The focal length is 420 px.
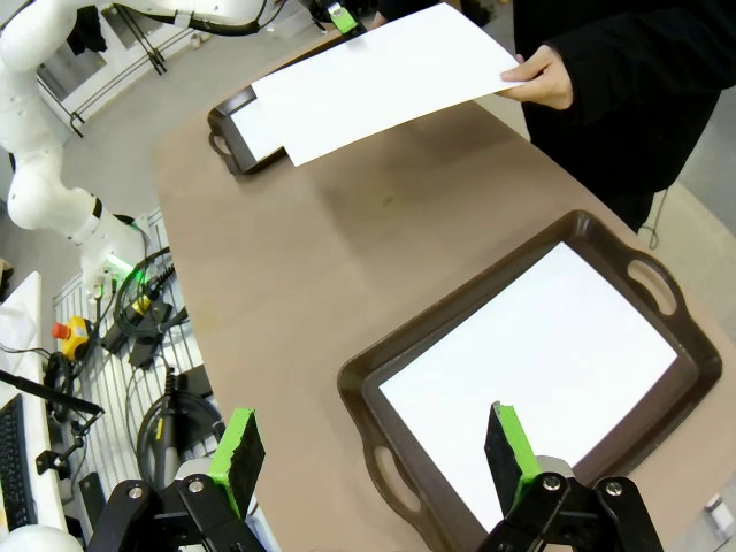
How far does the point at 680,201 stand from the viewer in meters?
1.36

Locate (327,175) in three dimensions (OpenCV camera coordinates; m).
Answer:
(-0.070, -0.180, 0.670)

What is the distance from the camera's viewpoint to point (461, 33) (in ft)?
1.54

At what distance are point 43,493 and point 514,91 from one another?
3.669 feet

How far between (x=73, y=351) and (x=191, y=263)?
0.45 metres

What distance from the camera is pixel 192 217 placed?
721 mm

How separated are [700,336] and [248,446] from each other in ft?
1.61

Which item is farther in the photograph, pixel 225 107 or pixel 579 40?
pixel 225 107

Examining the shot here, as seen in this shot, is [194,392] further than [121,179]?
No

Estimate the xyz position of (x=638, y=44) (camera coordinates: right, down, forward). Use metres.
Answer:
(0.321, -0.286, 0.361)

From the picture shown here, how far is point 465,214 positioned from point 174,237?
1.693 ft

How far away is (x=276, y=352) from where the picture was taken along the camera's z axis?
1.781 feet

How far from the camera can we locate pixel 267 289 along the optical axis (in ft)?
1.96

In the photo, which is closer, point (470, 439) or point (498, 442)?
point (498, 442)

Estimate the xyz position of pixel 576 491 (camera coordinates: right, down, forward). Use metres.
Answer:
(0.052, 0.052, 0.086)

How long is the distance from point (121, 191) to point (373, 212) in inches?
94.55

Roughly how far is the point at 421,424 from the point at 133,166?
8.994 feet

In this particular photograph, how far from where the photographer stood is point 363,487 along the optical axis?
1.418 feet

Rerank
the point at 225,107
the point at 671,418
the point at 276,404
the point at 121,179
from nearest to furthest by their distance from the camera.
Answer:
1. the point at 671,418
2. the point at 276,404
3. the point at 225,107
4. the point at 121,179

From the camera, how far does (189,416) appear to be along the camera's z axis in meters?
0.69

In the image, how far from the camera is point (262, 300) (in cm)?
58.9

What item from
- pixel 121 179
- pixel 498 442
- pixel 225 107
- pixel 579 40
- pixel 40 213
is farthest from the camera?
pixel 121 179

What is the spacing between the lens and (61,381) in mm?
757
